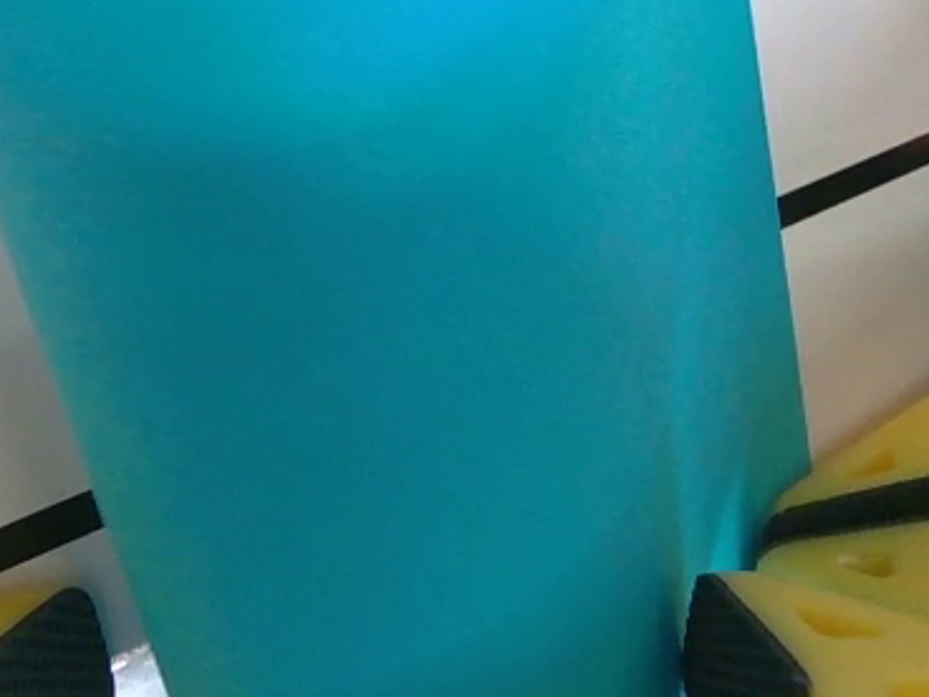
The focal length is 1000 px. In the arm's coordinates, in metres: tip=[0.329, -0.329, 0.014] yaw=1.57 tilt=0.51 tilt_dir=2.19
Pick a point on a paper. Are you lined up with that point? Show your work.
Paper: at (349, 198)
Spot straight below the gripper: (383, 617)
Error right in the picture ≈ -0.005 m
Error up in the picture ≈ 0.041 m
Picture right, in the arm's axes = (cos(yaw), sin(yaw)) = (cos(1.57), sin(1.57)) = (0.001, 1.000)
Picture up, in the arm's axes = (-sin(yaw), cos(yaw)) = (-1.000, 0.001)
Move = error right · picture right + error up · picture up = -0.005 · (0.001, 1.000) + 0.041 · (-1.000, 0.001) = (-0.041, -0.005) m
New position = tip + move = (0.329, -0.329) + (-0.041, -0.005) = (0.288, -0.334) m
Distance to move = √((-0.041)² + (-0.005)²) = 0.041 m
Lined up (within 0.02 m)? 0.041 ≥ 0.02, so no
